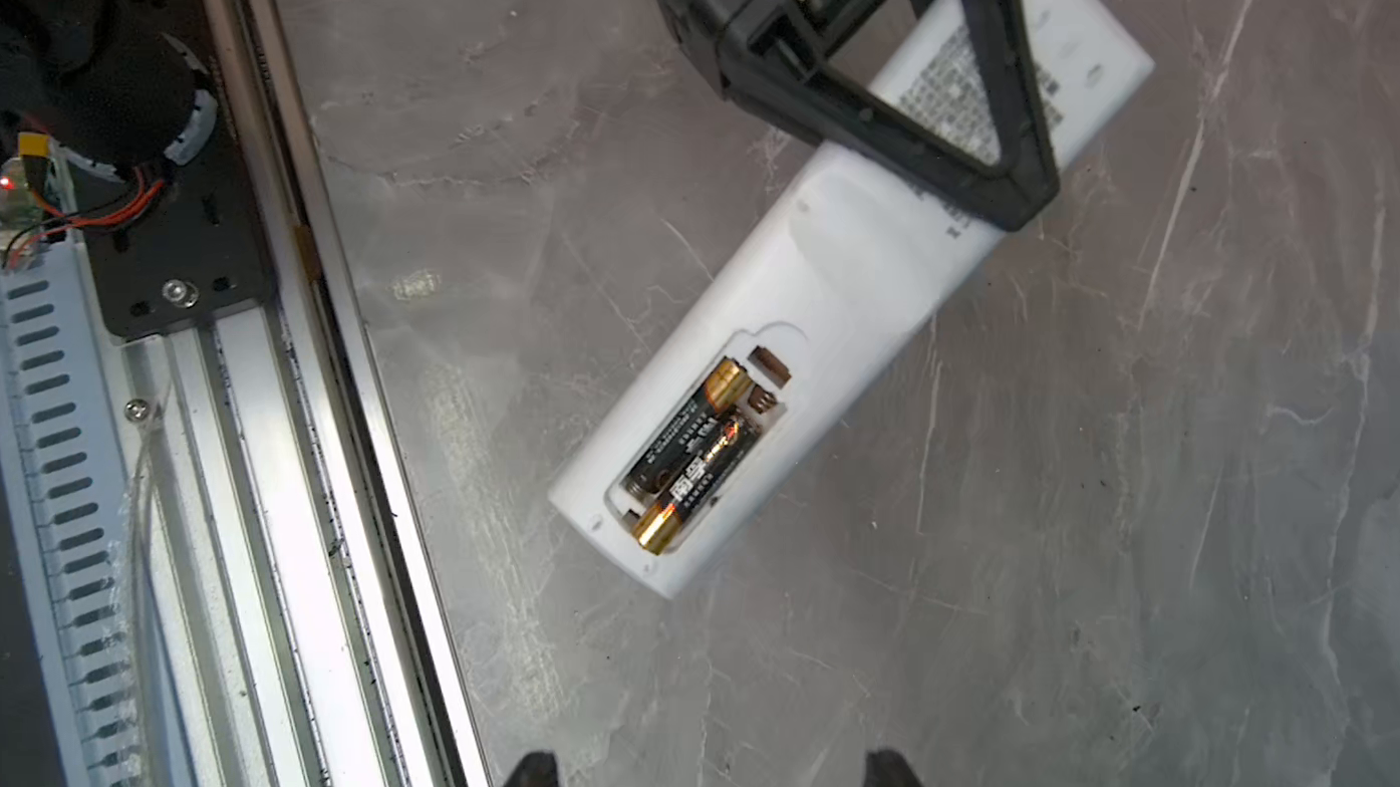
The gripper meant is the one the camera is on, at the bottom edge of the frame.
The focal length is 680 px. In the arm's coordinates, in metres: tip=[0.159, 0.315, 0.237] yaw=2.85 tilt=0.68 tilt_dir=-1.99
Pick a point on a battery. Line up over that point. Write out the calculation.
Battery: at (737, 434)
Where the gripper would land: (664, 621)
Gap right in the image ≈ 0.014 m
Gap up in the image ≈ 0.058 m
Image right, in the arm's axes = (cos(yaw), sin(yaw)) = (cos(2.85), sin(2.85)) = (-0.958, 0.287)
Image up, in the arm's axes = (-sin(yaw), cos(yaw)) = (-0.287, -0.958)
Move = gap right × image right + gap up × image up = 0.014 × (-0.958, 0.287) + 0.058 × (-0.287, -0.958) = (-0.030, -0.052) m
New position = tip + move = (0.159, 0.315) + (-0.030, -0.052) = (0.129, 0.263) m
Distance to move = √((-0.030)² + (-0.052)²) = 0.060 m
Lined up to begin with (within 0.02 m)? 0.060 ≥ 0.02, so no
